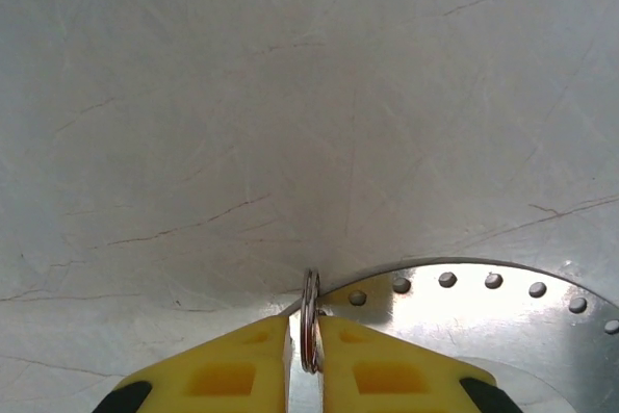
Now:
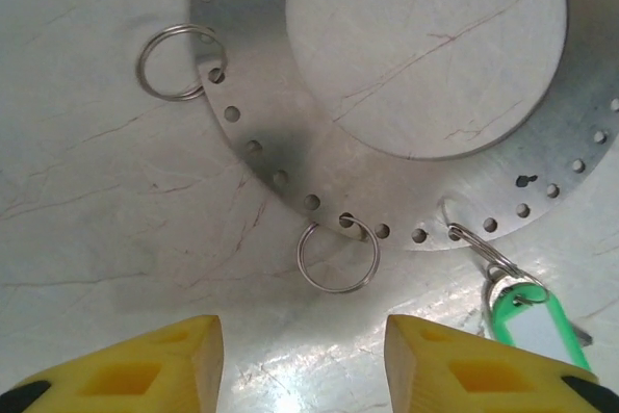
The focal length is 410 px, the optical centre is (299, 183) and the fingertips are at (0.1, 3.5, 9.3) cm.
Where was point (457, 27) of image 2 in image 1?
[570, 202]
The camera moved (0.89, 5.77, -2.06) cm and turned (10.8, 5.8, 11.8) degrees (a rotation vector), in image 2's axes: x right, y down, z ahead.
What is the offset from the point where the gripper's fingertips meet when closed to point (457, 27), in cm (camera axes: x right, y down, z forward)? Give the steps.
In image 1: (570, 202)
Lens distortion: small
Corrected for the turn = (570, 202) rotated by (-10.8, -5.8, -11.8) degrees = (523, 227)
Shift in y = 227 - 27 = 200 px
Pixels from centre = 227 - 183 = 44 px
Depth = (focal length · move down - pixels from centre · move ahead) / shift = (410 · 5.77 - 44 · (-2.06)) / 200 = (2365.7 - (-90.64)) / 200 = 2456.34 / 200 = 12.3 cm
Right of the camera = (x - centre x) · depth / focal length = (457 - 299) · 12.3 / 410 = 4.7 cm
Down from the camera = (y - centre y) · depth / focal length = (27 - 183) · 12.3 / 410 = -4.7 cm
From the fingertips = (right, down, depth) - fingertips = (4.7, -4.7, 12.3) - (0.1, 3.5, 9.3) = (4.6, -8.2, 3.0) cm
Between the fingers? no
